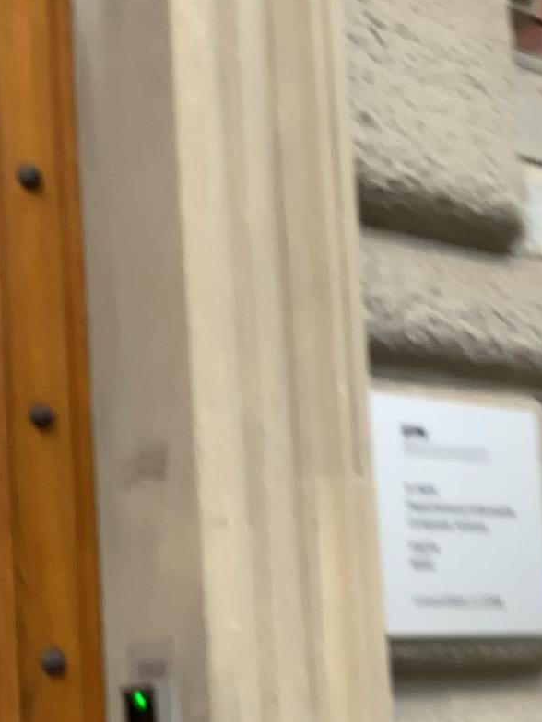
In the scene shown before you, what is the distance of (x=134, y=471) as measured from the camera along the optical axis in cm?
234

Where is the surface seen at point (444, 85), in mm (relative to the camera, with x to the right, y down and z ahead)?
(310, -487, 2721)

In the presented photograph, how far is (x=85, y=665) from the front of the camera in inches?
91.0

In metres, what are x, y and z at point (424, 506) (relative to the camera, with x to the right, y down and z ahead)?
(0.25, 0.24, 2.41)

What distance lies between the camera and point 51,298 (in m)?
2.48

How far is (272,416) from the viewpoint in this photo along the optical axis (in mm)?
2242

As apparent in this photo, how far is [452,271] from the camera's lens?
264 centimetres

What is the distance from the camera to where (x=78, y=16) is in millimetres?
2567

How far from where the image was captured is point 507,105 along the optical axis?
2.88 m

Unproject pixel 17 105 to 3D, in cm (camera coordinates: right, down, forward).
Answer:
(-42, -42, 255)

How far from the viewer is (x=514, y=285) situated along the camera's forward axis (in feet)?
8.96

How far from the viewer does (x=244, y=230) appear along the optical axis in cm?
230
